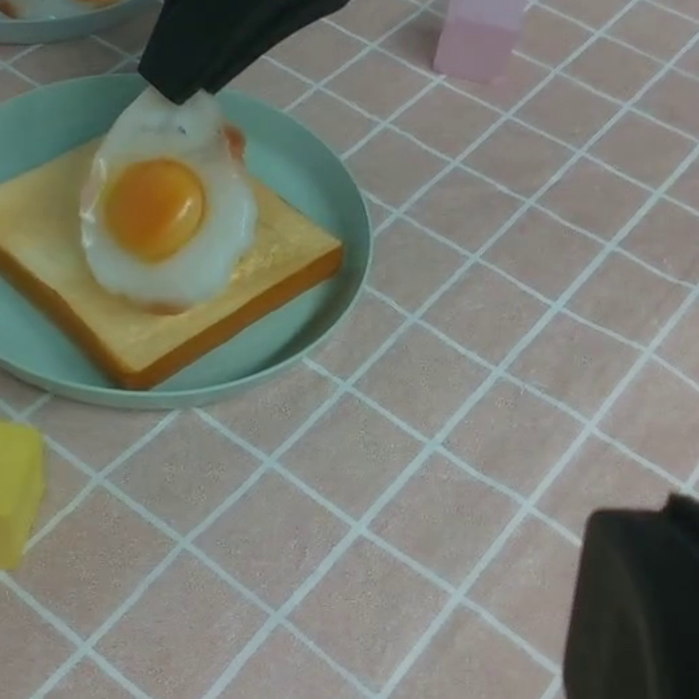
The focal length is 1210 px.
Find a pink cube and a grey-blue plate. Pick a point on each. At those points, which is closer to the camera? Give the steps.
Pink cube: at (485, 7), depth ≈ 66.4 cm
Grey-blue plate: at (62, 114), depth ≈ 58.1 cm
Compare the depths: 58.1 < 66.4
Closer: grey-blue plate
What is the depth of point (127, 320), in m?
0.471
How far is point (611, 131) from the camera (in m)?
0.646
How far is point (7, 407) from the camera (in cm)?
47.2
